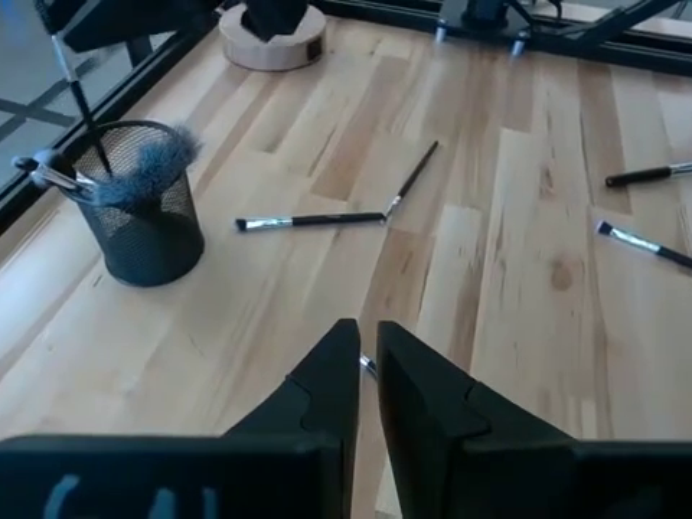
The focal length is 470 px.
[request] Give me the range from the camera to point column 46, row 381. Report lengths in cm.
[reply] 31.2
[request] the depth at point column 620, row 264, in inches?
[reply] 16.2
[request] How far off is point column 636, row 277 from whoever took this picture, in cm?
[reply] 40.3
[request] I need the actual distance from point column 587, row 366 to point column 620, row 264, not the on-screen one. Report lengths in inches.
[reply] 4.6
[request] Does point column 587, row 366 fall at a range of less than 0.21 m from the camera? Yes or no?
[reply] no
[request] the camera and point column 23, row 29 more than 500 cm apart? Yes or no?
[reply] no
